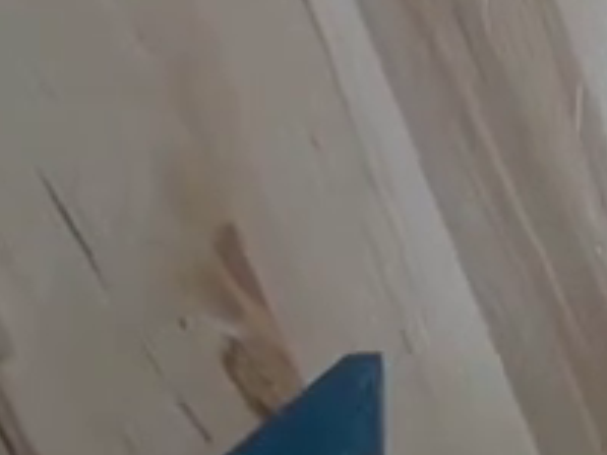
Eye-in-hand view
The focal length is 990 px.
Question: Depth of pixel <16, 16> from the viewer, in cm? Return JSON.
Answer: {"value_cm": 17.6}

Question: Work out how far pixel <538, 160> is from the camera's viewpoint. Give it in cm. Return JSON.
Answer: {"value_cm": 22.6}

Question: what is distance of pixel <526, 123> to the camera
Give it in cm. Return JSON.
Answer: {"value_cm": 22.5}

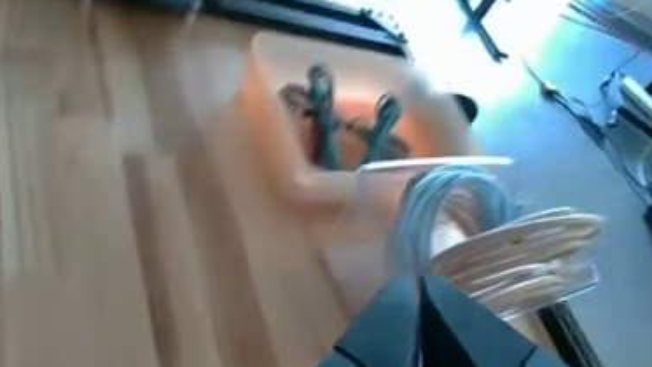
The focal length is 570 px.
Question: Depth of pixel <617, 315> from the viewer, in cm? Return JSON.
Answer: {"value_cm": 222.1}

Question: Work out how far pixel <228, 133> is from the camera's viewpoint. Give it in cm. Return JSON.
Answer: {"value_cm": 57.0}

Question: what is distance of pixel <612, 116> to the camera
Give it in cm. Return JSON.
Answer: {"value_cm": 344.8}

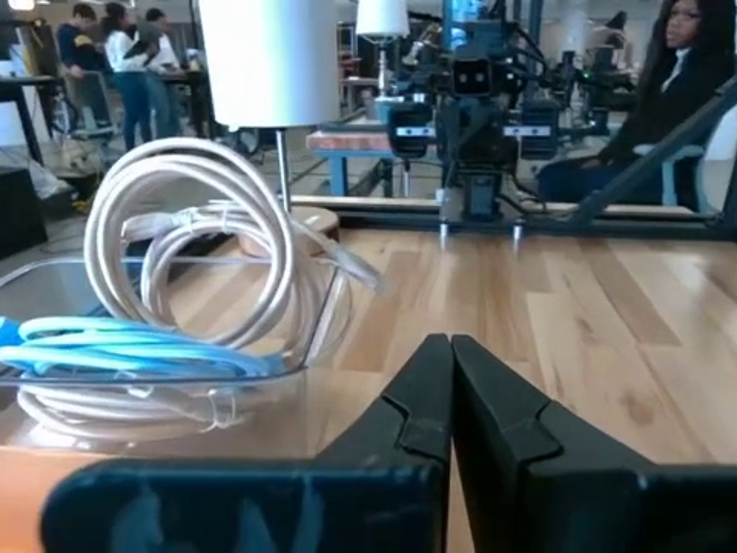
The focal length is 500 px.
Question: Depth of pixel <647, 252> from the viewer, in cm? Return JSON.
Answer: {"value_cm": 66.0}

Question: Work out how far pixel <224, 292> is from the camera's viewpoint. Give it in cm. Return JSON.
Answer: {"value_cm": 57.8}

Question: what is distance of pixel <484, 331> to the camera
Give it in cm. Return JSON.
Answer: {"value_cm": 47.7}

